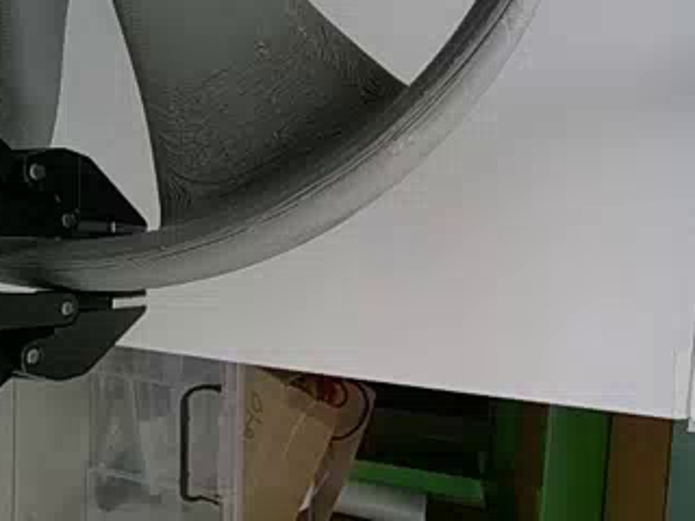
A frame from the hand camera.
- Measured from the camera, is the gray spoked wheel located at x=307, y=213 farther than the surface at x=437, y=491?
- no
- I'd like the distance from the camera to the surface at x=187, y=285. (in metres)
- Its depth is about 0.431 metres.
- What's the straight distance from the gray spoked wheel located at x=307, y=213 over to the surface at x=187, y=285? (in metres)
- Somewhere around 0.348 metres.
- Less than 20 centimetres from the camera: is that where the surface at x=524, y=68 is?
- no
